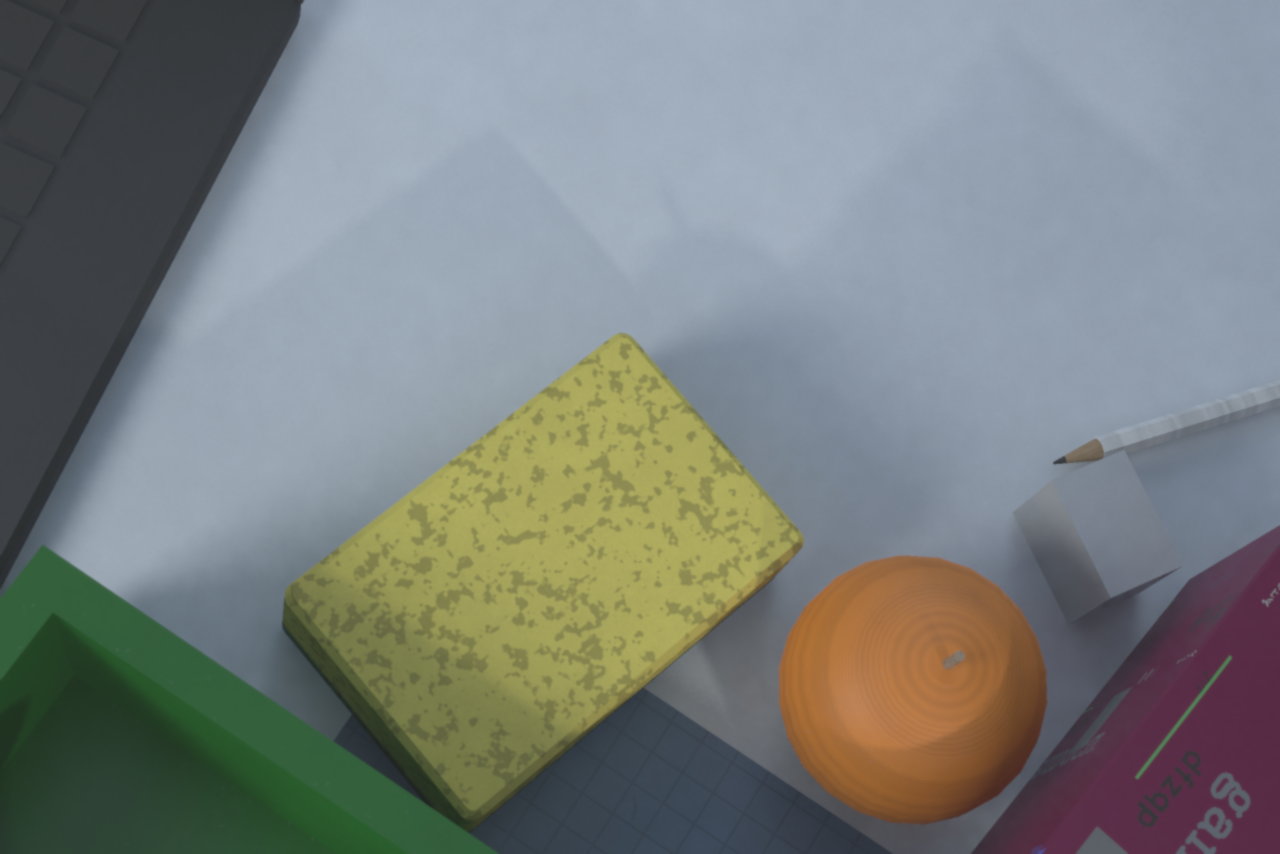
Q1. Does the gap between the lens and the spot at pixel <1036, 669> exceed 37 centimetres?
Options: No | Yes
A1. Yes

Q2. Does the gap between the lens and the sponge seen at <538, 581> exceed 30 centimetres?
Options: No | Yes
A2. Yes

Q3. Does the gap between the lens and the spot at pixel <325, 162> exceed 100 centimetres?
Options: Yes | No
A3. No

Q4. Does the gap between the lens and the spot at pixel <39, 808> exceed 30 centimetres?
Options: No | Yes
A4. Yes

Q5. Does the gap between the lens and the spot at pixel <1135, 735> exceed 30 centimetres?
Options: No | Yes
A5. Yes

